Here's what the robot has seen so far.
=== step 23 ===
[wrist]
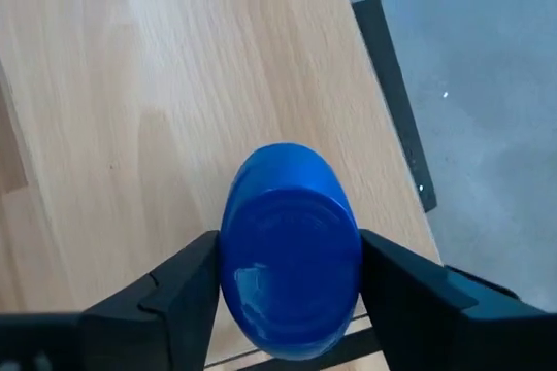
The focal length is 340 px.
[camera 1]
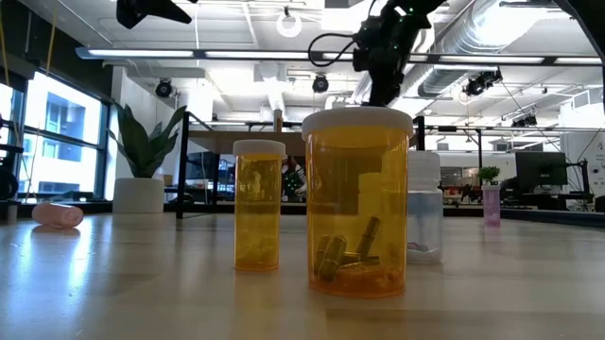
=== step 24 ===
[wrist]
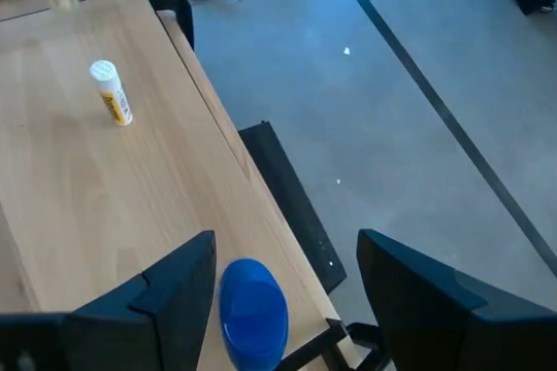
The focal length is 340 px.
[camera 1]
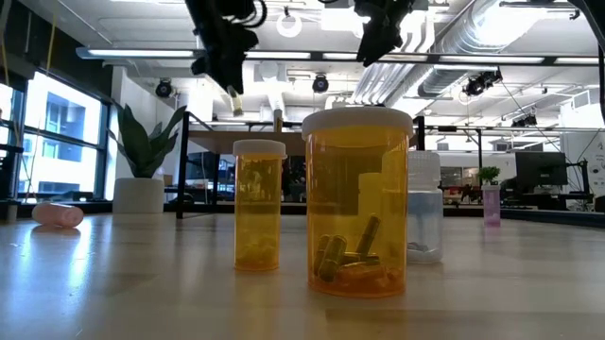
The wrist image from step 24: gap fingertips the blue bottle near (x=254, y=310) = 0.10 m.
